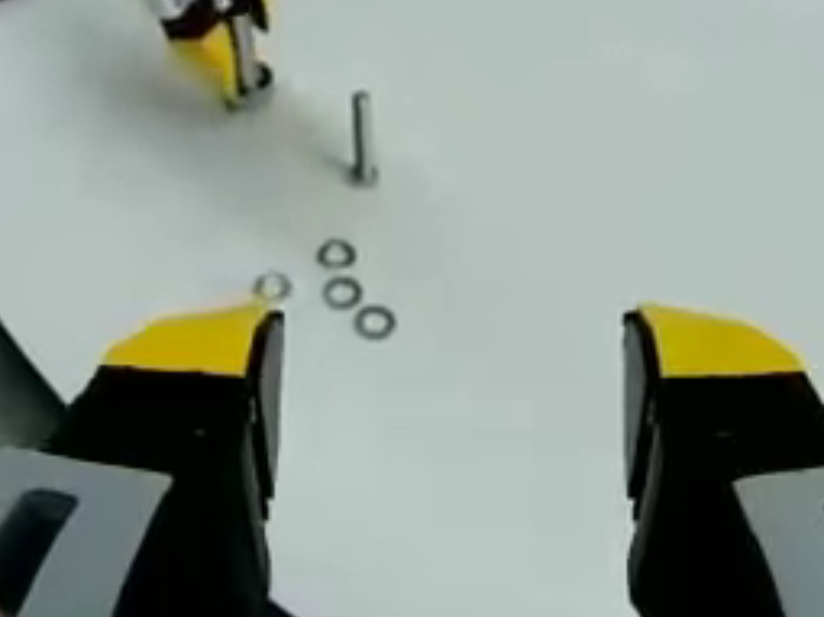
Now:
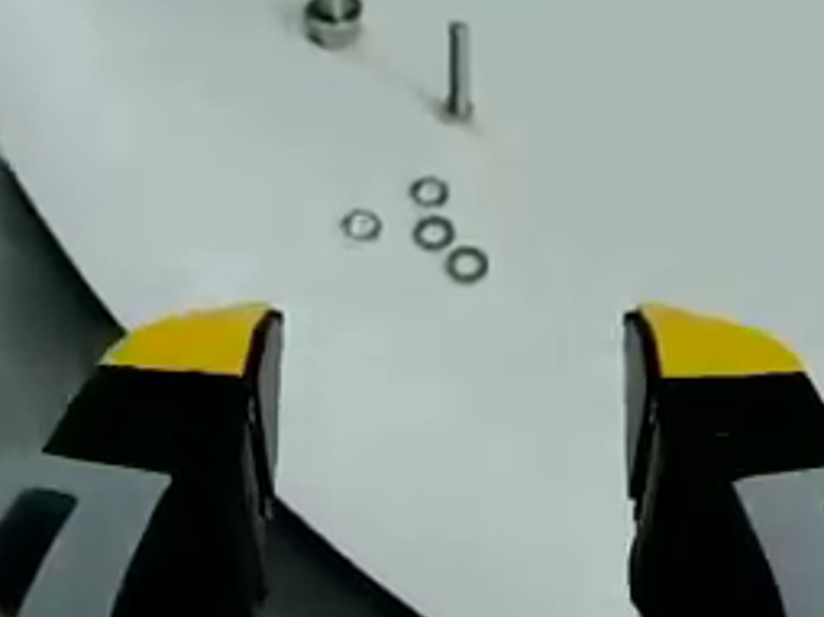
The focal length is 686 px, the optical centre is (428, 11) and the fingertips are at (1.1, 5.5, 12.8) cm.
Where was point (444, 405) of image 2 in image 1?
[362, 455]
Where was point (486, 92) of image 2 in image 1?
[391, 157]
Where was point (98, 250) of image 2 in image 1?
[25, 309]
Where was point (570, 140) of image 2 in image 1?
[476, 200]
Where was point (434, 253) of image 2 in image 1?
[343, 312]
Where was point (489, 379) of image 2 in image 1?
[405, 430]
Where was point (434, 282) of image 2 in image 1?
[344, 340]
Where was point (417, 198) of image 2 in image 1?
[324, 259]
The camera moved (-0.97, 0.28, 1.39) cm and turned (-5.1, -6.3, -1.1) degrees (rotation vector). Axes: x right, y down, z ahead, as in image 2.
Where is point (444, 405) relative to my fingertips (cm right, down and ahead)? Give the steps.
Same point in image 1: (362, 455)
Lens distortion: too large to triangulate
Depth ≈ 23.3 cm
Right of the camera ≈ 0.6 cm
Down from the camera ≈ 15.2 cm
Offset = (right, down, depth) - fingertips = (0.6, 15.2, 23.3) - (1.1, 5.5, 12.8) = (-0.5, 9.7, 10.5) cm
Between the fingers? no
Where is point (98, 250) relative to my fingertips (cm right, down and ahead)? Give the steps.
Same point in image 1: (25, 309)
Lens distortion: too large to triangulate
Depth ≈ 29.1 cm
Right of the camera ≈ -16.1 cm
Down from the camera ≈ 11.6 cm
Offset = (right, down, depth) - fingertips = (-16.1, 11.6, 29.1) - (1.1, 5.5, 12.8) = (-17.2, 6.1, 16.3) cm
Between the fingers? no
